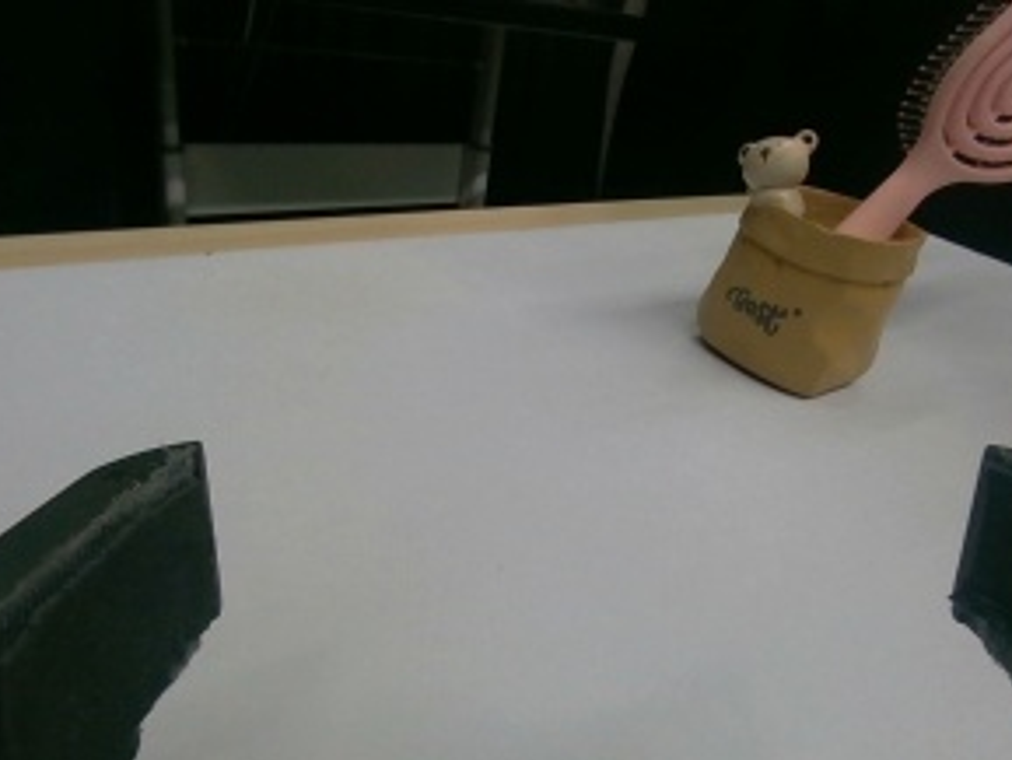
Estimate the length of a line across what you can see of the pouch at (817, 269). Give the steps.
Physical size ~ 7.5 cm
Edges: (737, 234), (894, 304)
Size in the image = sqrt((894 - 737)**2 + (304 - 234)**2) = 172 px
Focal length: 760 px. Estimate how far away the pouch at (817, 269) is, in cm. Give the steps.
Distance from the camera = focal length * physical size / size in the image = 760 * 7.5 / 172 = 33.1 cm
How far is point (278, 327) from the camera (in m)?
0.332
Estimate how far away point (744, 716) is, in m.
0.194
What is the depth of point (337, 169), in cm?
176.6
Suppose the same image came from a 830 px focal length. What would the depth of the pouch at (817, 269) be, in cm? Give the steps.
Distance from the camera = focal length * physical size / size in the image = 830 * 7.5 / 172 = 36.2 cm
